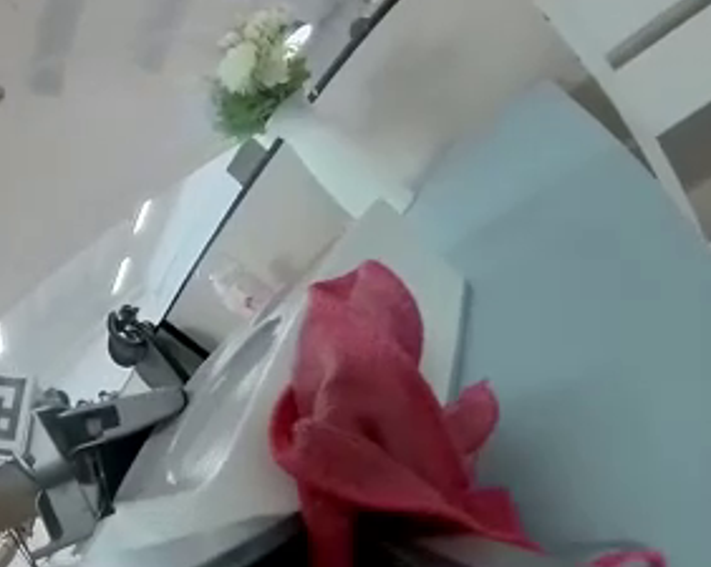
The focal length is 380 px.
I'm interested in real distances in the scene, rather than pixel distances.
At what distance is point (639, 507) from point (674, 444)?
0.070 feet

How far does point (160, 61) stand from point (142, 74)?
0.833 feet

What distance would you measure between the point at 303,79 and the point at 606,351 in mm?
516

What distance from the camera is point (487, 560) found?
0.066m

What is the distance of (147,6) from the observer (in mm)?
3119

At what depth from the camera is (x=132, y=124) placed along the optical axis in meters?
3.713

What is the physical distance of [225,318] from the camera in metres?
1.140

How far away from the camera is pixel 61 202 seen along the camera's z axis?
9.750ft

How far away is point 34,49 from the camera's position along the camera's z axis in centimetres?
244.3

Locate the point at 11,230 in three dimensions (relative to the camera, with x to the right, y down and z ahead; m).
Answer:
(-2.896, -0.529, 2.549)

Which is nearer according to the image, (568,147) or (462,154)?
(568,147)

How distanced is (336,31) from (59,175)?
4.262 meters

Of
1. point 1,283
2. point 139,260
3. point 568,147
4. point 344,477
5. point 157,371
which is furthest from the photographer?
point 139,260

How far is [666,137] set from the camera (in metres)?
0.417

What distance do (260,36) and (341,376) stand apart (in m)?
0.486

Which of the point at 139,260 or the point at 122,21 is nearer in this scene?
the point at 122,21

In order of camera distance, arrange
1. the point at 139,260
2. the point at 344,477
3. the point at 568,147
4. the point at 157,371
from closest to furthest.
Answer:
1. the point at 344,477
2. the point at 568,147
3. the point at 157,371
4. the point at 139,260

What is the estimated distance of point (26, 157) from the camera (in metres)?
2.777

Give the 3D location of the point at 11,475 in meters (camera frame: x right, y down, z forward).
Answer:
(-0.266, 0.141, 0.206)

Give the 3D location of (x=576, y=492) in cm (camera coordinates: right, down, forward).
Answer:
(7.1, 6.5, 10.1)

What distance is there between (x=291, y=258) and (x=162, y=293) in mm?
6390

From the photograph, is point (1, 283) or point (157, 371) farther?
point (1, 283)

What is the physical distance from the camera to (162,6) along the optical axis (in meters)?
3.268
